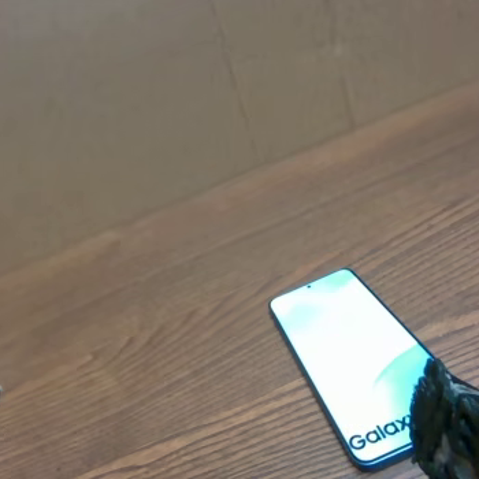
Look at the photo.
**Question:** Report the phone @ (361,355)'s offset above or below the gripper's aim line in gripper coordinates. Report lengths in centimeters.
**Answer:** Down 13.0 centimeters

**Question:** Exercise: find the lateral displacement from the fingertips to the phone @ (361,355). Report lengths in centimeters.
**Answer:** Right 10.2 centimeters

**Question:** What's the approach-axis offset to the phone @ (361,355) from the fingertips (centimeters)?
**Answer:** 15.9 centimeters

